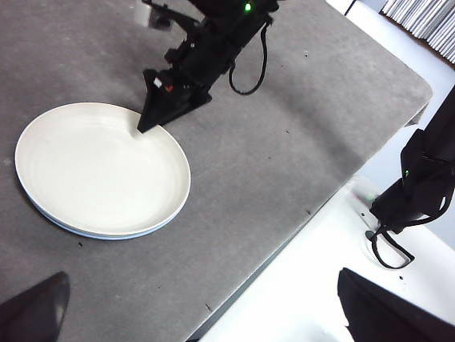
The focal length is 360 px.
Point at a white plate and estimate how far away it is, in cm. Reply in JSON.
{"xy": [104, 179], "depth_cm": 45.9}
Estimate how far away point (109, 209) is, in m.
0.44
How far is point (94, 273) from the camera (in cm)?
39.2
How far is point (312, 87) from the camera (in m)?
0.73
